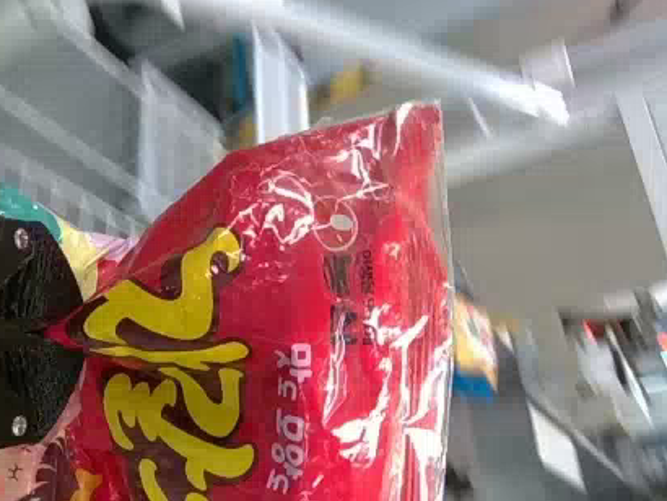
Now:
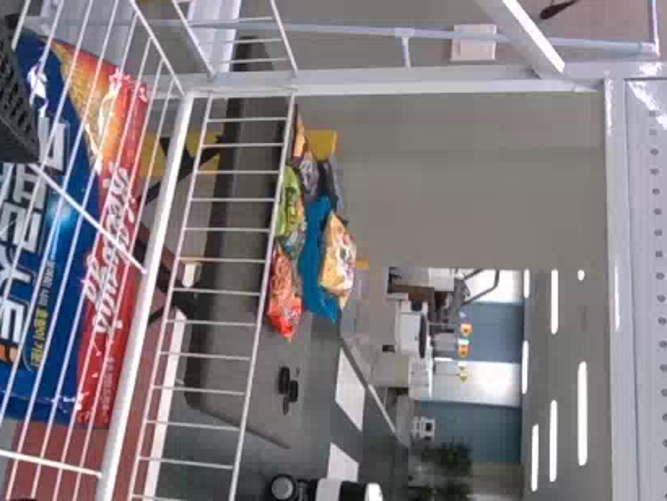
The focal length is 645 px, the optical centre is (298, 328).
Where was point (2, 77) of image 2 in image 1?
moved
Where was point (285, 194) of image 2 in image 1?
hidden
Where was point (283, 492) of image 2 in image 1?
out of view
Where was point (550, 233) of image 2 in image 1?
out of view
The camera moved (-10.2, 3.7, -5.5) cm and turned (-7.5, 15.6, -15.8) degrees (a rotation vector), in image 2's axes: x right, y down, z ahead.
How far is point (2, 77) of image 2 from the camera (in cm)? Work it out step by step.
Same point in image 1: it moved, so can't triangulate
Estimated depth ≈ 13.6 cm
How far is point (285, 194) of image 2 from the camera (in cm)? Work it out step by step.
Same point in image 1: hidden, so can't triangulate
Estimated depth ≈ 136.7 cm
